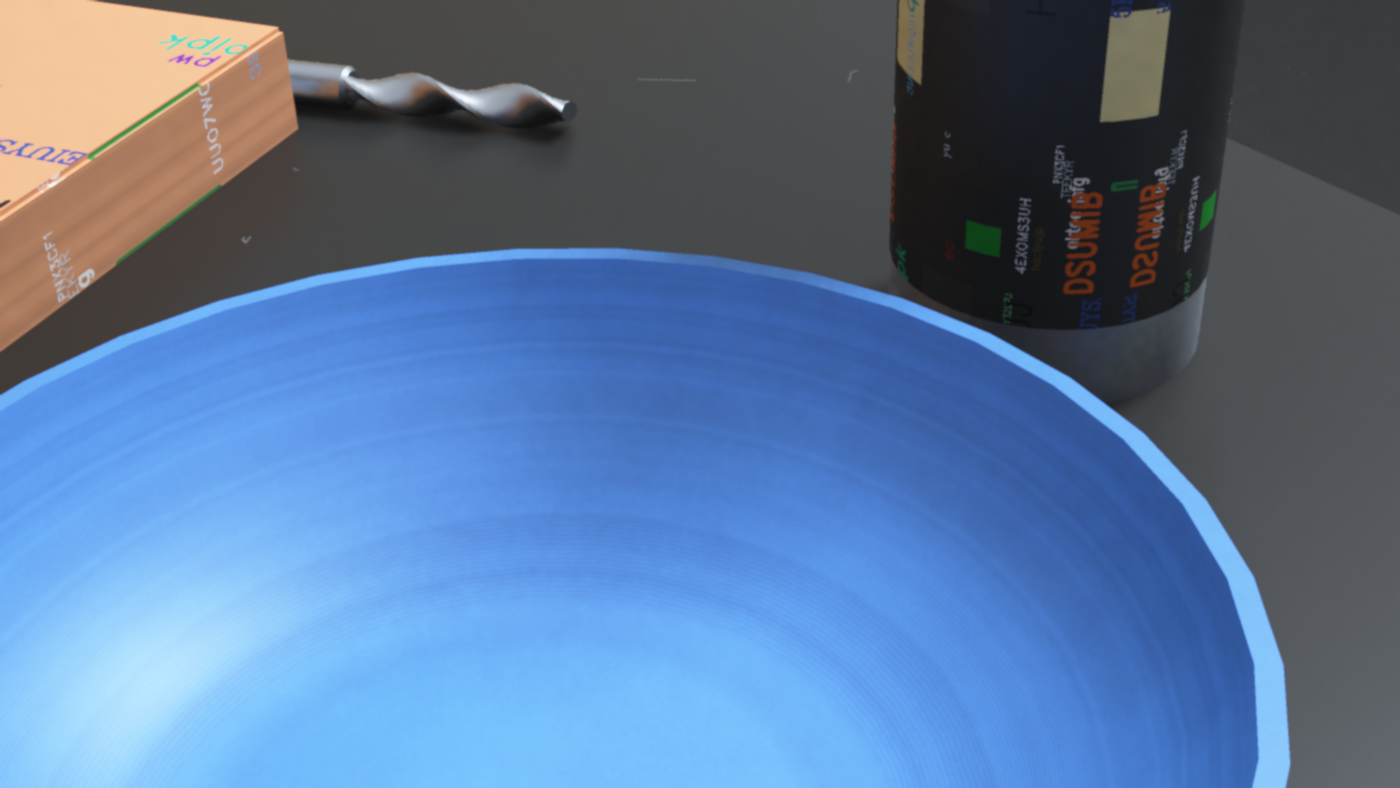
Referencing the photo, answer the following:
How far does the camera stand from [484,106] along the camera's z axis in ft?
1.323

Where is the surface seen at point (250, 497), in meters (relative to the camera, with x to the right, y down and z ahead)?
(-0.063, 0.015, 0.264)

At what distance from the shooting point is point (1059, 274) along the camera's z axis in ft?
0.971

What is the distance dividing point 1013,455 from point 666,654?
54 millimetres

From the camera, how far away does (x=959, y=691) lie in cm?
23.7

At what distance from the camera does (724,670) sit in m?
0.251

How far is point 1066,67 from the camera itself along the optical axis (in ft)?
0.909

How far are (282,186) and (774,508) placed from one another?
0.166 meters

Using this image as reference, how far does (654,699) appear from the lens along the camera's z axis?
247mm

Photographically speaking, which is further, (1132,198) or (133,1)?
(133,1)

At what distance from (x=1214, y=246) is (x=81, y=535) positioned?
213mm

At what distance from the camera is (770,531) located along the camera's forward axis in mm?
264

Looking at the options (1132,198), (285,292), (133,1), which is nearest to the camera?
(285,292)

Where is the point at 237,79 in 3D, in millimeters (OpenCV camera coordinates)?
(-95, -65, 385)

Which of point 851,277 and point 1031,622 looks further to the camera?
point 851,277

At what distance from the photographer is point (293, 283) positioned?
0.891ft

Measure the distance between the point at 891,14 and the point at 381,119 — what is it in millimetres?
129

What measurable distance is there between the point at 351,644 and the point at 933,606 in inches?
3.14

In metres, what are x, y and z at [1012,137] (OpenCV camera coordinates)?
(0.048, -0.039, 0.286)

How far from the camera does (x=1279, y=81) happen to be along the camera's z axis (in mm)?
2534

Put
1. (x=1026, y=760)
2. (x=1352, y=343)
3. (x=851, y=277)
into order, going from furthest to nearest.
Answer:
(x=851, y=277) → (x=1352, y=343) → (x=1026, y=760)

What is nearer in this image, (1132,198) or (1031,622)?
(1031,622)
